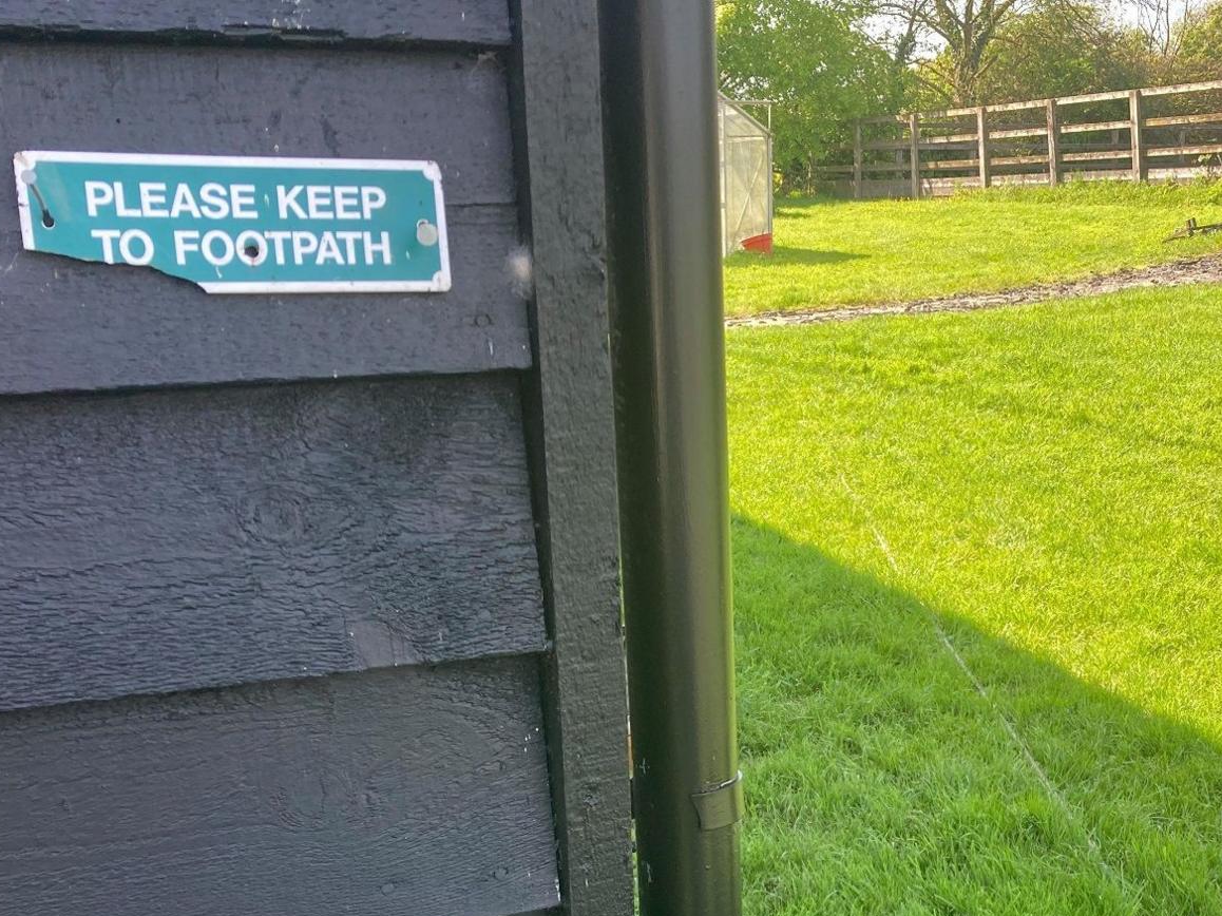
How far is the point at (358, 831) from me, looking through this camera (cm)?
96.5 centimeters
Find the depth of the green enamel sign. Answer in cm.
94.3 centimeters
What depth does the camera see the point at (224, 563) at (cm)?
95.1 centimeters
